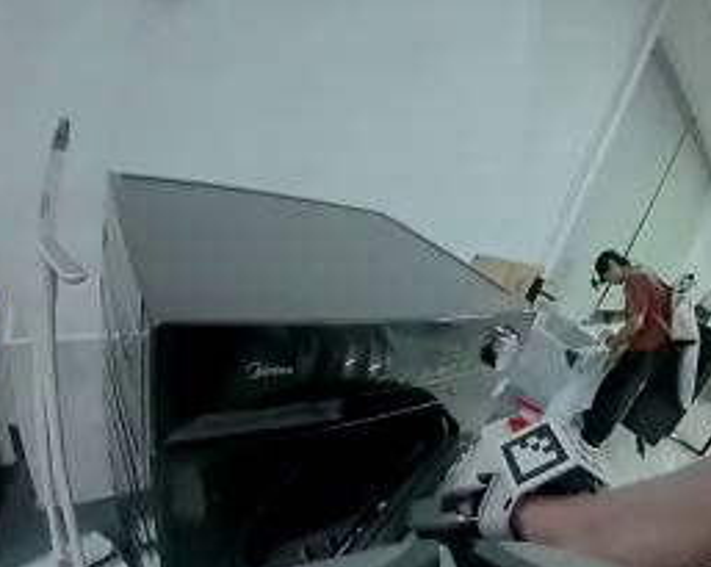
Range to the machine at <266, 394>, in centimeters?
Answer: 40.8 centimeters
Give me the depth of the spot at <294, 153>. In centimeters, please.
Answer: 115.4 centimeters
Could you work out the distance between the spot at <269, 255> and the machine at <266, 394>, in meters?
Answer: 0.190 meters
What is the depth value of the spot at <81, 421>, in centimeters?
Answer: 90.1 centimeters
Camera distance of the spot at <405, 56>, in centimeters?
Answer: 119.6 centimeters
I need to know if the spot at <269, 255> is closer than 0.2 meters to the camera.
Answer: No
